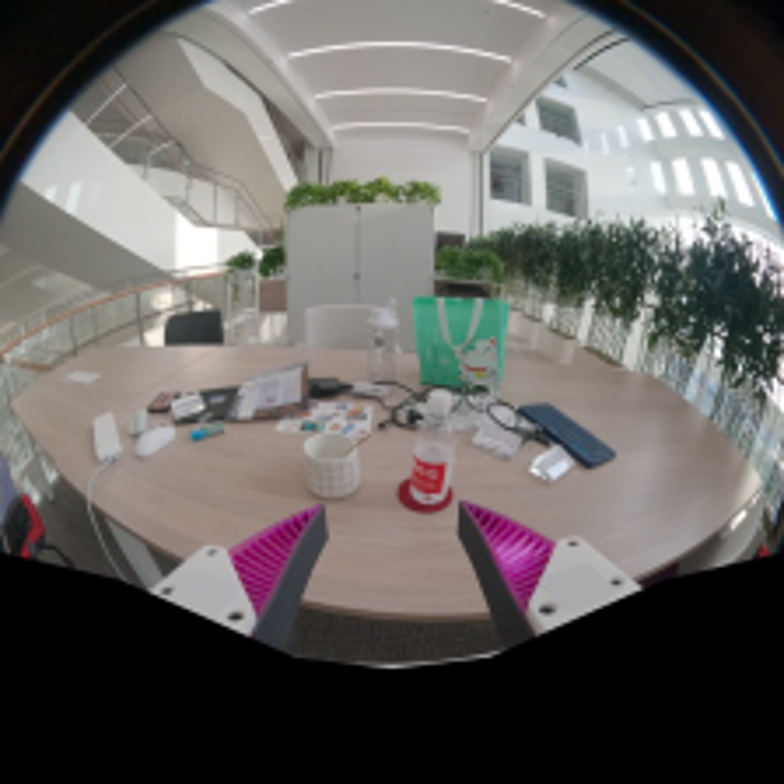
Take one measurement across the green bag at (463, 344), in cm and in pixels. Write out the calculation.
Physical size: about 23.1 cm
Edges: (418, 344), (502, 344)
Size in the image = 502 - 418 = 84 px
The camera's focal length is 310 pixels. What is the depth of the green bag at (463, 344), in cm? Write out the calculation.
Depth = focal length * physical size / size in the image = 310 * 23.1 / 84 = 85.2 cm
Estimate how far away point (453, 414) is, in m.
0.712
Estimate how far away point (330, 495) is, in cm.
44.4
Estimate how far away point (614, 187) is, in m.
3.395
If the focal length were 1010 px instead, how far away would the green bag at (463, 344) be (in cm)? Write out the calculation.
Depth = focal length * physical size / size in the image = 1010 * 23.1 / 84 = 277.8 cm
